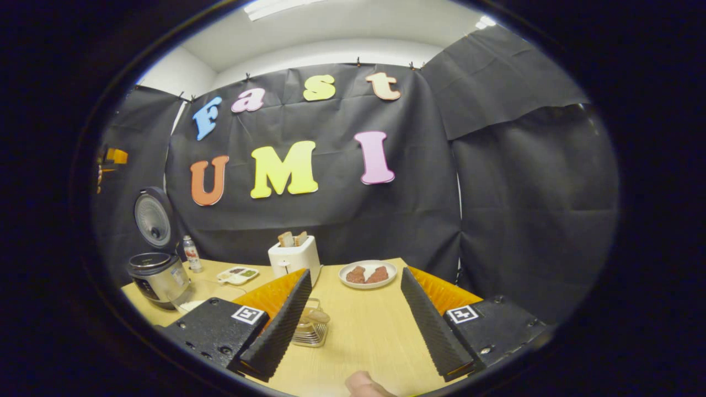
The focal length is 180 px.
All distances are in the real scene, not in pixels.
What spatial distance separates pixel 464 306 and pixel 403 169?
86.6 cm

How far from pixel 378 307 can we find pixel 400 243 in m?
0.523

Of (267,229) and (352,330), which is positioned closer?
(352,330)

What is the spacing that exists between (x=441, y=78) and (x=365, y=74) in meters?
0.498

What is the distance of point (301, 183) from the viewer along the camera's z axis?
83.7 centimetres

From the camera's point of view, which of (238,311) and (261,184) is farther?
(261,184)

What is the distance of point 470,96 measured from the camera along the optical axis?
0.600m

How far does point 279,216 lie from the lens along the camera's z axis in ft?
2.676

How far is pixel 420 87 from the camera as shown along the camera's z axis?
0.876 metres

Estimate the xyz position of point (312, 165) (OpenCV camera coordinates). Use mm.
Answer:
(-202, -207, 850)

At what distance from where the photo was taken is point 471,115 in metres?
0.649

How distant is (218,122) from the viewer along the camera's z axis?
76.7 cm

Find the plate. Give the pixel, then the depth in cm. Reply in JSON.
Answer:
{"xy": [368, 274], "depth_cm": 58.1}

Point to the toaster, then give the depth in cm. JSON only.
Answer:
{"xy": [295, 257], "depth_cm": 47.7}

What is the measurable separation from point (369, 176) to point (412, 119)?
46.6 centimetres

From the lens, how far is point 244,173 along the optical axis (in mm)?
797

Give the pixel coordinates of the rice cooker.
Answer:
(158,275)

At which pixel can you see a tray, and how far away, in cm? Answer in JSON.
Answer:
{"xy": [238, 274], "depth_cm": 54.9}

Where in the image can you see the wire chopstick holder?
(311,326)

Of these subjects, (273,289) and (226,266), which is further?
(226,266)

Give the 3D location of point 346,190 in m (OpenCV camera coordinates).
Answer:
(-0.034, -0.062, 0.841)

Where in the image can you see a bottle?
(191,254)

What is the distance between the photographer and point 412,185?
34.42 inches
